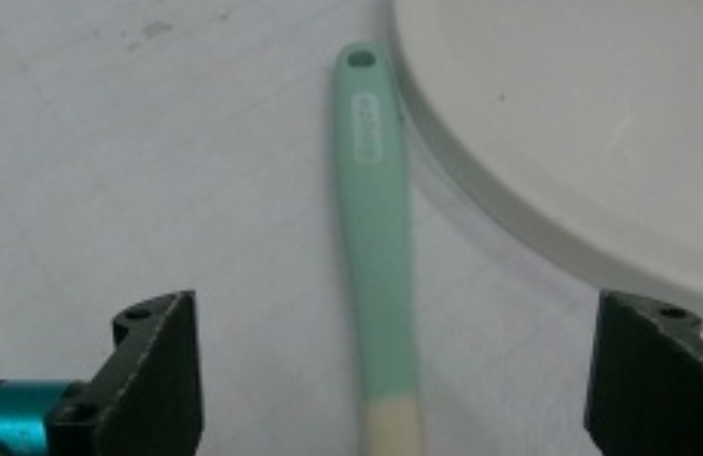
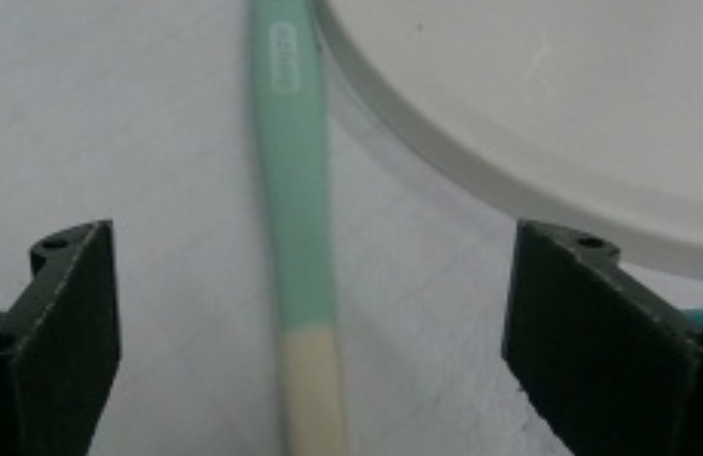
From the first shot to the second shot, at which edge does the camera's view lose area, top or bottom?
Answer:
top
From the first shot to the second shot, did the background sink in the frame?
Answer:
no
